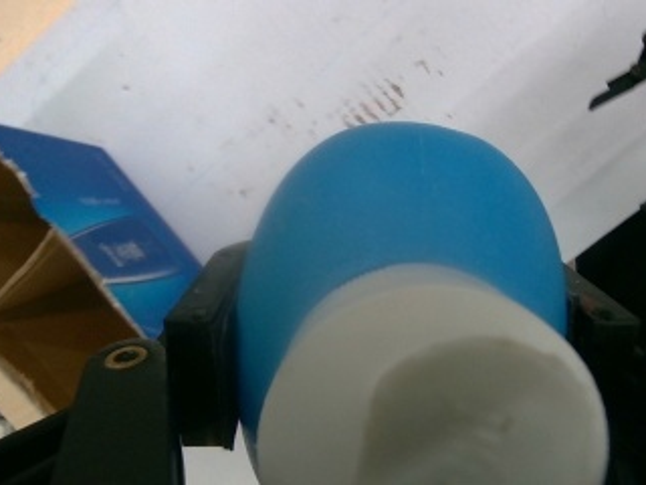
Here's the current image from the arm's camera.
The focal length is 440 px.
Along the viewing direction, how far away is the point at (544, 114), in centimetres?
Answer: 41.7 cm
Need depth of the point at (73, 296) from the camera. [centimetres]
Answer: 41.1 cm
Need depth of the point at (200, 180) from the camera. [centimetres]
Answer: 44.7 cm
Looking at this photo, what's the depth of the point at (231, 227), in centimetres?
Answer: 45.1 cm
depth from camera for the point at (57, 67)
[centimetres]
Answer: 44.4 cm
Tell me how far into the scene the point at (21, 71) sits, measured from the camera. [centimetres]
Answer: 44.8 cm
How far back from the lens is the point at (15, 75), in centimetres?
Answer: 44.9 cm
